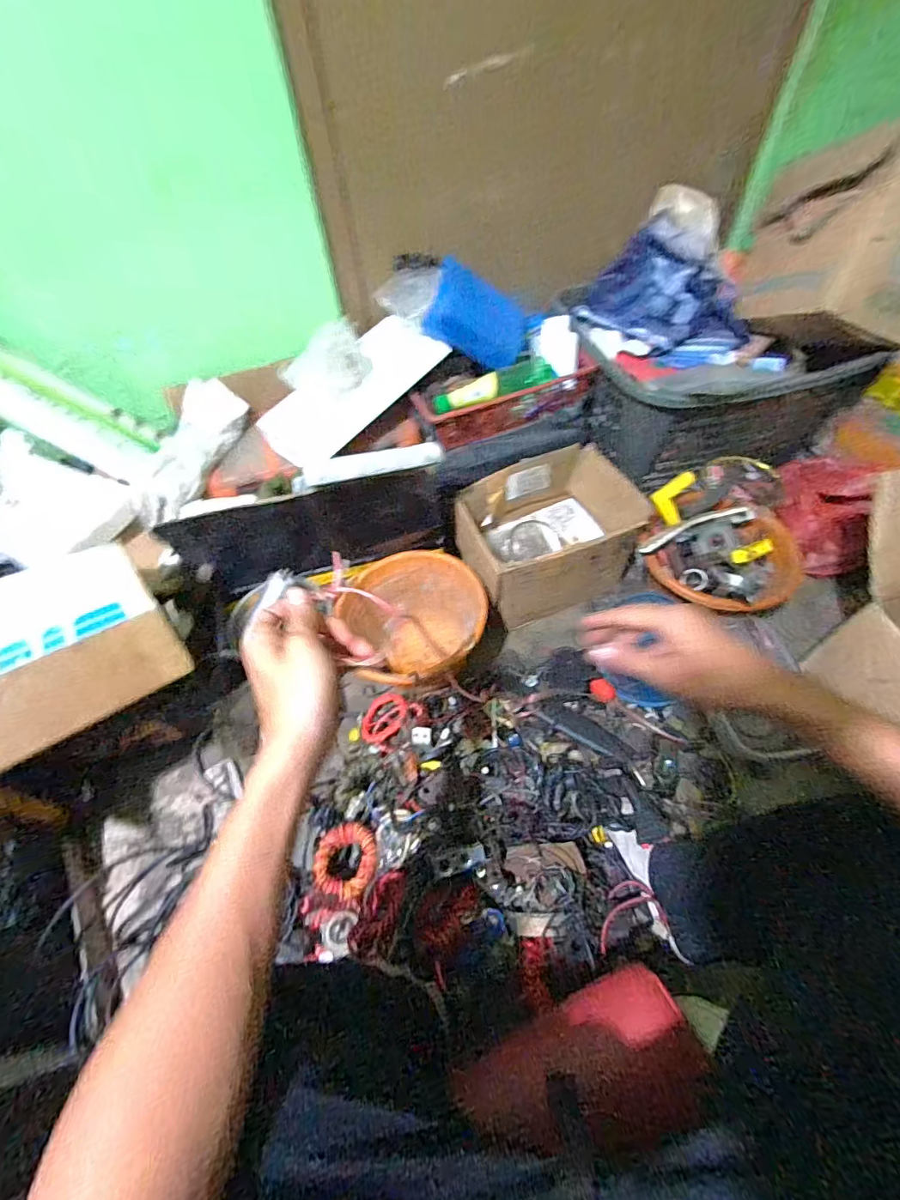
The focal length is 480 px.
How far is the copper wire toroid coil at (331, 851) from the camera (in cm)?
68.4
